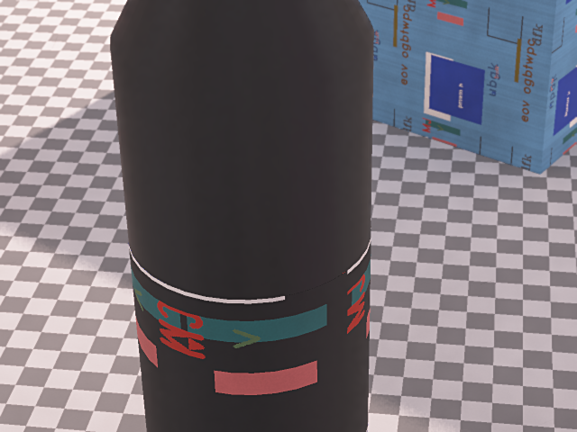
So how far away from us is the spot at 368,110 in this picture? Approximately 46 centimetres.
Find the depth of the spot at 467,103. Approximately 84 centimetres.
How much distance lies between the spot at 206,387 and the spot at 215,344, point to point? Approximately 2 centimetres.
So how far away from us is the spot at 334,40 in this picture? Approximately 43 centimetres.
how far away is the spot at 518,54 from the camera in this shot Approximately 80 centimetres.
Length of the straight line joining the spot at 368,110 and the spot at 352,418? Approximately 13 centimetres.
